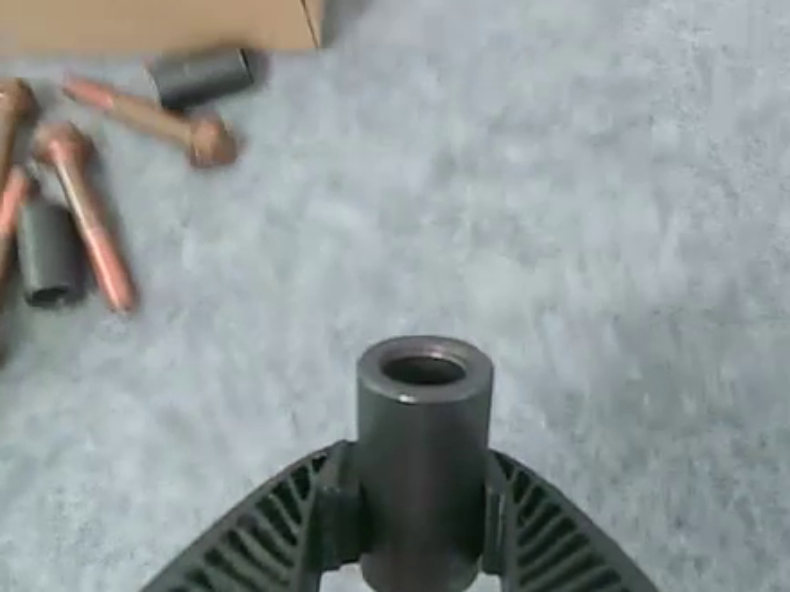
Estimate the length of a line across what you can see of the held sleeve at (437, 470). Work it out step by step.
Physical size ≈ 1.9 cm
Opposite edges: (358, 470), (485, 470)
Apparent size = 485 - 358 = 127 px
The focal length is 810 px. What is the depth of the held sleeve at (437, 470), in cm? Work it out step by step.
Distance = focal length * physical size / apparent size = 810 * 1.9 / 127 = 12.1 cm
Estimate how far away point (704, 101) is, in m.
0.302
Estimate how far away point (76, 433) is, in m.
0.263
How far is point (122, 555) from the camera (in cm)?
24.8
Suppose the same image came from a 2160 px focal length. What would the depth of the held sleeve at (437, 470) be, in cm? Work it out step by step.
Distance = focal length * physical size / apparent size = 2160 * 1.9 / 127 = 32.3 cm
